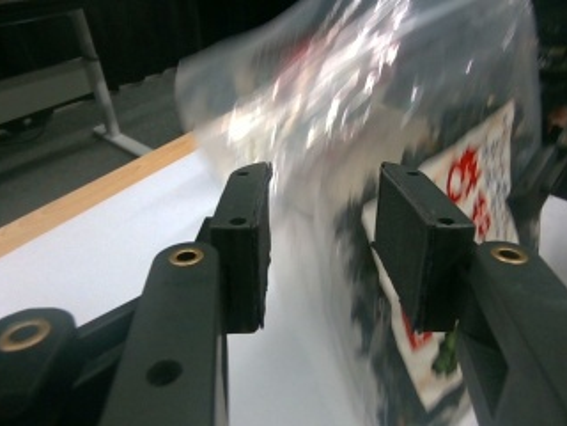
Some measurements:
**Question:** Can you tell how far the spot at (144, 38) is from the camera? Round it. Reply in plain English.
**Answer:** Close to 239 centimetres.

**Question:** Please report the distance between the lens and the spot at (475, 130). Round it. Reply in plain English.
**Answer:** Maybe 17 centimetres.

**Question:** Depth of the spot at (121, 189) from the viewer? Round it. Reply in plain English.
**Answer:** That's 50 centimetres.

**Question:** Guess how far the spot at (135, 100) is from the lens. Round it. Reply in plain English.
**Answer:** Around 230 centimetres.

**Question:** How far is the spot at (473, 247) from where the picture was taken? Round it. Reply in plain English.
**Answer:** 8 centimetres or so.

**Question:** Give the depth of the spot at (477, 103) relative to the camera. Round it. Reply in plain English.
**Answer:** The spot at (477, 103) sits about 17 centimetres away.

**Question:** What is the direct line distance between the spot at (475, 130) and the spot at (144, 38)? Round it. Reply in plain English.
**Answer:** Around 262 centimetres, point to point.

